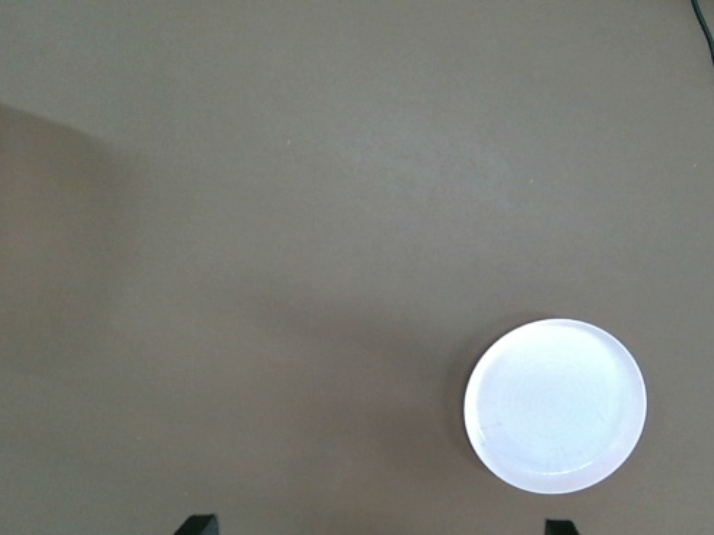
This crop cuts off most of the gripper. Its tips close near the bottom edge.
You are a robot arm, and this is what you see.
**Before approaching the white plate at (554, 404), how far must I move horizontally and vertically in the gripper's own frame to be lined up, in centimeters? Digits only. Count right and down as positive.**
(+15.1, +6.3)

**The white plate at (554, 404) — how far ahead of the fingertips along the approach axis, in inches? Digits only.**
15.9

